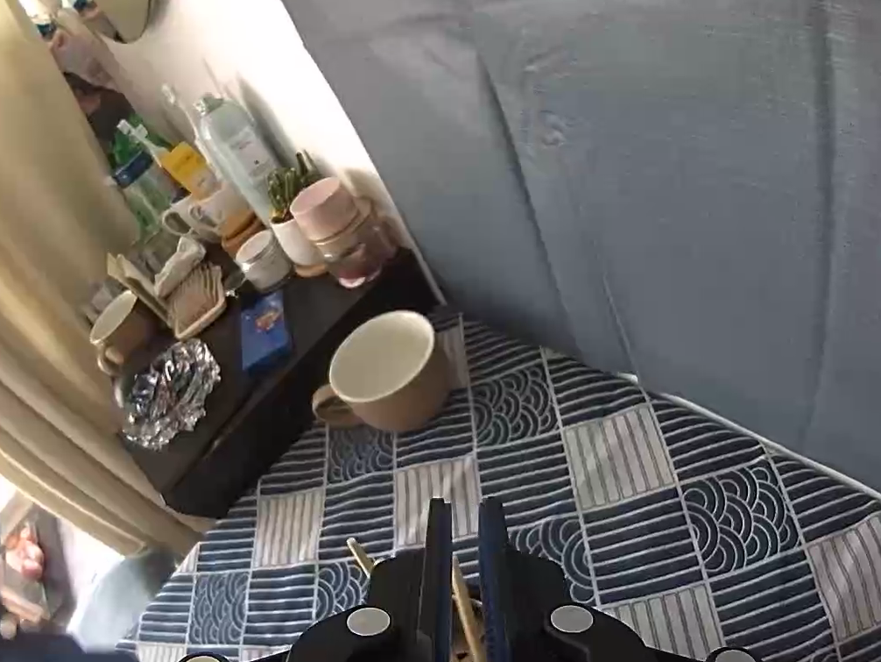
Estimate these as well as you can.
gripper opening for the beige mug @ <390, 373> ... 0.108 metres.
the beige mug @ <390, 373>/the blue patterned cloth @ <677, 524> farther from lens ... The beige mug.
